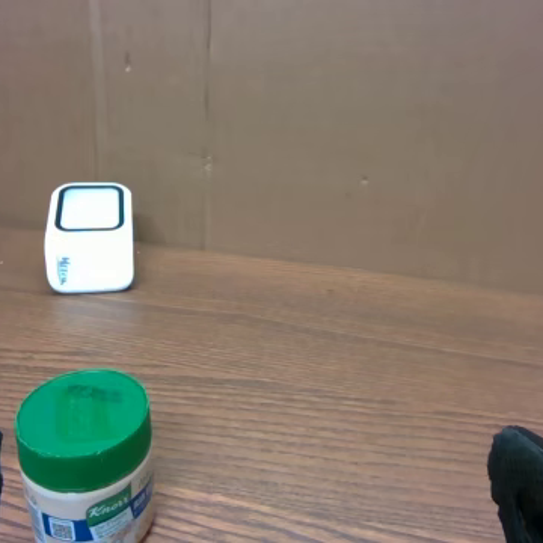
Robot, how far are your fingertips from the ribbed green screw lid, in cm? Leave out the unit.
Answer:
17.9
